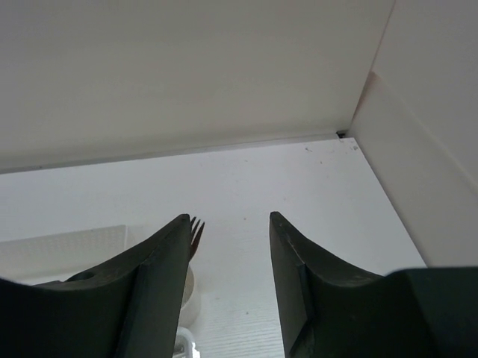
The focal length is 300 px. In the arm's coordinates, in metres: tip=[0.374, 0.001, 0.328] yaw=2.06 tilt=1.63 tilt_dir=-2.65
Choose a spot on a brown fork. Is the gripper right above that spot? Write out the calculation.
Brown fork: pixel (198, 233)
Where the gripper would land: below the image
Gap right in the image ≈ -0.050 m
Gap up in the image ≈ 0.114 m
Image right, in the arm's axes = (cos(yaw), sin(yaw)) = (cos(2.06), sin(2.06)) = (-0.470, 0.883)
Image up, in the arm's axes = (-sin(yaw), cos(yaw)) = (-0.883, -0.470)
Move = gap right × image right + gap up × image up = -0.050 × (-0.470, 0.883) + 0.114 × (-0.883, -0.470) = (-0.077, -0.098) m
Goal = tip + move = (0.374, 0.001) + (-0.077, -0.098) = (0.297, -0.097) m
Length of the move = √((-0.077)² + (-0.098)²) = 0.125 m
Lined up (within 0.02 m)? 0.125 ≥ 0.02, so no
